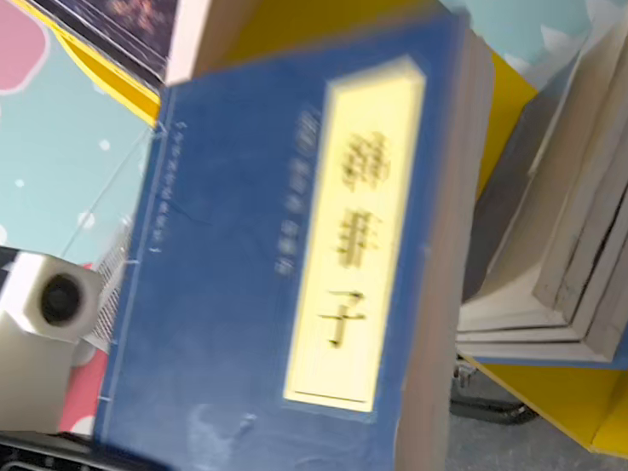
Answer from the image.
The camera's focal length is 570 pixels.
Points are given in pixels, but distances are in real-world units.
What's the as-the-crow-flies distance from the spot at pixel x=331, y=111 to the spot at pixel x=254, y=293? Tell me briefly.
Estimated: 0.059m.
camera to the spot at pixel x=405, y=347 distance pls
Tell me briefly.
0.159m.
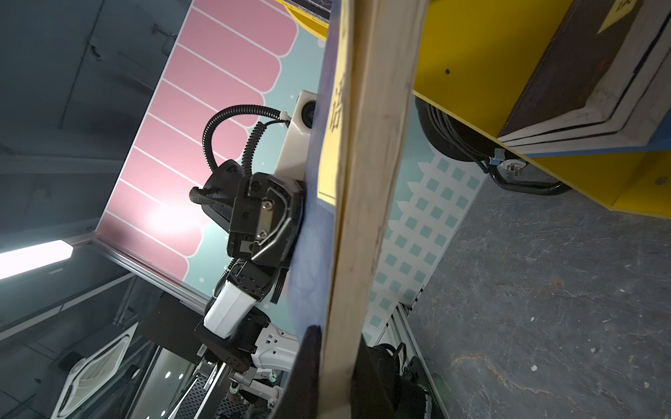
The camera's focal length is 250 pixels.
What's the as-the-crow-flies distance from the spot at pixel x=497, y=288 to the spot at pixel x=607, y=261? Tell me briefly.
Estimated: 0.163m.
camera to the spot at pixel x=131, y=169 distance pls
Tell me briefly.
0.738m.
